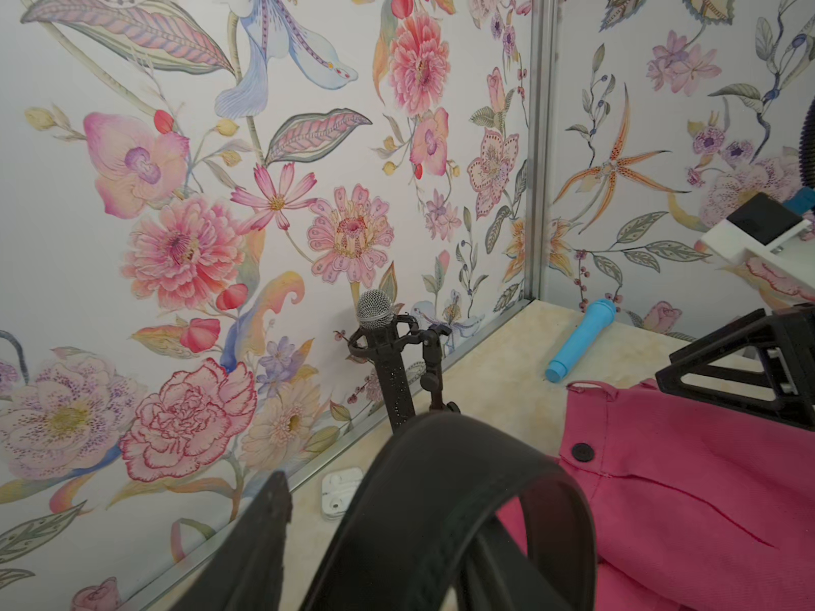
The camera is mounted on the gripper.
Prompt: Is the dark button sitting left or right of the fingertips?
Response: The answer is right.

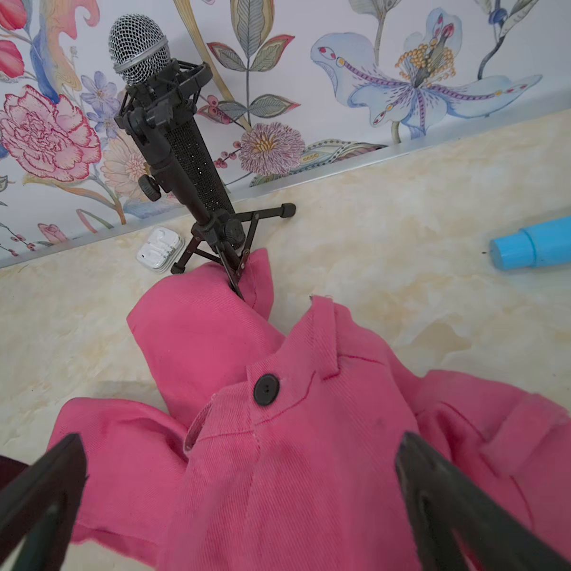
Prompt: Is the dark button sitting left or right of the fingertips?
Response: The answer is right.

